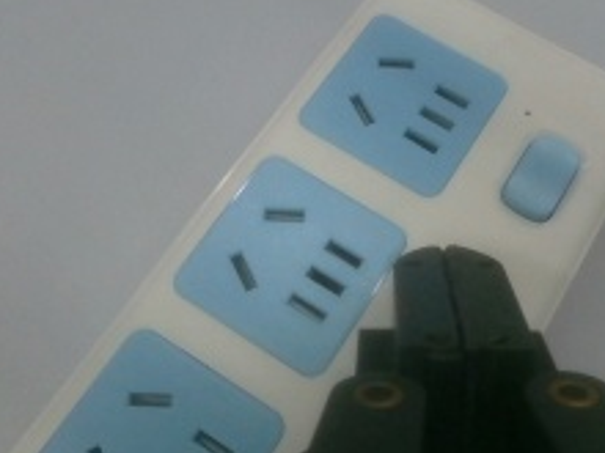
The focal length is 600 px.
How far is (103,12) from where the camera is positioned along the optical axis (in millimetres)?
182

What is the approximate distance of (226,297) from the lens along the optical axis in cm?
11.8

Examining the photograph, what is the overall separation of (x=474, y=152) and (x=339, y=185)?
3.0cm

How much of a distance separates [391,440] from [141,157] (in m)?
0.122

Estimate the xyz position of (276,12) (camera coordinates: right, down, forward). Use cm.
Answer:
(-0.7, -6.1, 17.7)

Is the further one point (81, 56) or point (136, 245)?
point (81, 56)

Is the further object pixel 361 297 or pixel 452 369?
pixel 361 297

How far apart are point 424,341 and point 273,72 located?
0.113 meters

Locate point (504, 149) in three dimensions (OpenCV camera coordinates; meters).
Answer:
(0.043, -0.016, 0.124)

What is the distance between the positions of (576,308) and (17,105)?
0.156 m

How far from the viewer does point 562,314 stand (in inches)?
5.49

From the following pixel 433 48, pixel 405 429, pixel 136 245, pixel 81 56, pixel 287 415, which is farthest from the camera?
pixel 81 56

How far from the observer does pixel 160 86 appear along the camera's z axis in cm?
17.2

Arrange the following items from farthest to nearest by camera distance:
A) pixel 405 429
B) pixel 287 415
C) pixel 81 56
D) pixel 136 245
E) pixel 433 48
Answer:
pixel 81 56 > pixel 136 245 > pixel 433 48 > pixel 287 415 > pixel 405 429

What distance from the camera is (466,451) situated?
75 mm

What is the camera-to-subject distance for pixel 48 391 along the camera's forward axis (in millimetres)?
146

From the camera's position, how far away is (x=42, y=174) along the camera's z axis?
166 mm

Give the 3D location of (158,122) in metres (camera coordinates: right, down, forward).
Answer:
(-0.038, -0.028, 0.168)

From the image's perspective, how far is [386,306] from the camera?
0.114 metres

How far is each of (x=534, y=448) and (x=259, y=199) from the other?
77 mm

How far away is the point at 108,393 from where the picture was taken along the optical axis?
0.374 ft

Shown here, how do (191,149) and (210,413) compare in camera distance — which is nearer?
(210,413)
